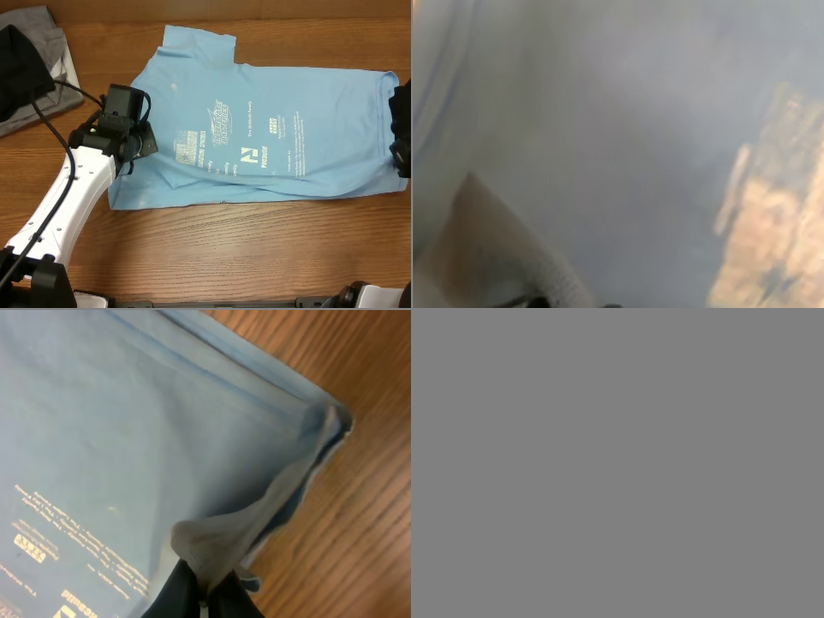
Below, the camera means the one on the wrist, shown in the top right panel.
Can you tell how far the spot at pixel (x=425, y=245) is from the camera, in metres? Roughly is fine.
Around 0.20 metres.
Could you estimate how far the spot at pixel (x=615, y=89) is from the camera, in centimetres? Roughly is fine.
Around 21 centimetres.
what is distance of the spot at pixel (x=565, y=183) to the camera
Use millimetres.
Around 207 millimetres.
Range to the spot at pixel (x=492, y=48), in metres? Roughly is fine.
Around 0.20 metres.
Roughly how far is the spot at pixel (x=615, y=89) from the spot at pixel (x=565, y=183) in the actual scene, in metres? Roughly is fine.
Around 0.04 metres.
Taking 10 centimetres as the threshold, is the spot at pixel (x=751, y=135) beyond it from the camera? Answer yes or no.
Yes.
